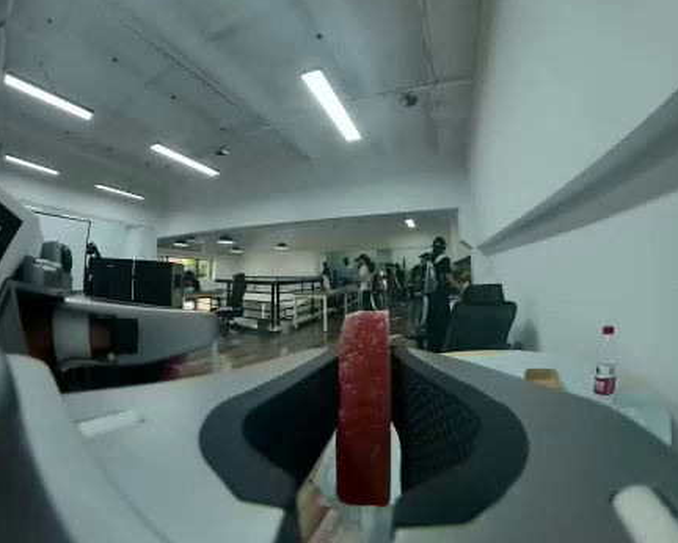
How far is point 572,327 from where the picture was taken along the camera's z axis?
91.7 centimetres

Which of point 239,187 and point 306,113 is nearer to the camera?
point 306,113

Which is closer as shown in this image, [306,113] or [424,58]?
[424,58]

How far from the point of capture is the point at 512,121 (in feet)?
3.54

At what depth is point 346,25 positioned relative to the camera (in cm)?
140.0

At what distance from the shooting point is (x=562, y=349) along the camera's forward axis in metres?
1.02

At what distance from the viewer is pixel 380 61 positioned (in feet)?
5.84

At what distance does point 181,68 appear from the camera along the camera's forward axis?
2.18 m

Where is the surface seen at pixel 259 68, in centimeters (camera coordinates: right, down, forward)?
(-101.4, -232.1, 214.6)

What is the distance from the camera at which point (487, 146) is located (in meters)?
1.77

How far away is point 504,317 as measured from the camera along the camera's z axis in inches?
59.87

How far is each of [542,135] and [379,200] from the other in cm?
319.7

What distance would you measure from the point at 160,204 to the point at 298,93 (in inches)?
249.34

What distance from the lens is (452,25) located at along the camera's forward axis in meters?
1.18

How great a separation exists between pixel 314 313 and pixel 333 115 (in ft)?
15.29

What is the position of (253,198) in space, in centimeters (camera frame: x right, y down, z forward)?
(-191.3, -156.1, 498.0)

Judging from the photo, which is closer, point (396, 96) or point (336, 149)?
point (396, 96)

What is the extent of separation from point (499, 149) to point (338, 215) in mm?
3044

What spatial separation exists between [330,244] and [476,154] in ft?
12.50

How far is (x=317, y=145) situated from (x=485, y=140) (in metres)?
2.92

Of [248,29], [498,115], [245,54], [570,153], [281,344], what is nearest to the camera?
[570,153]

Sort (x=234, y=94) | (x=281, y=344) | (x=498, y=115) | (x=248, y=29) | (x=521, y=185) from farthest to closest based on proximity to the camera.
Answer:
1. (x=281, y=344)
2. (x=234, y=94)
3. (x=248, y=29)
4. (x=498, y=115)
5. (x=521, y=185)

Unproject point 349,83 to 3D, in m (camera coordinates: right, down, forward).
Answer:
(0.060, -2.066, 2.144)
